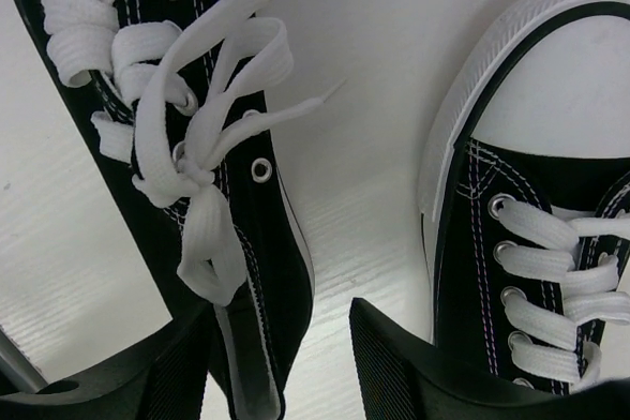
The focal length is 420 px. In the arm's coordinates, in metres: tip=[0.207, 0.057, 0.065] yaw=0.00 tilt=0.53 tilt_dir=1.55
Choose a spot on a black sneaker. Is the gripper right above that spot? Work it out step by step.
Black sneaker: pixel (526, 190)
Where the gripper would land: (280, 257)
Error right in the picture: about 0.085 m
Error up in the picture: about 0.041 m
Picture right, in the arm's axes = (cos(yaw), sin(yaw)) = (cos(0.00), sin(0.00)) = (1.000, 0.000)
Picture up, in the arm's axes = (-sin(yaw), cos(yaw)) = (0.000, 1.000)
Move = error right * picture right + error up * picture up = 0.085 * (1.000, 0.000) + 0.041 * (0.000, 1.000) = (0.085, 0.041) m
New position = tip + move = (0.207, 0.057) + (0.085, 0.041) = (0.292, 0.098) m
Distance to move = sqrt(0.085^2 + 0.041^2) = 0.094 m
Lined up (within 0.02 m)? 0.094 >= 0.02, so no
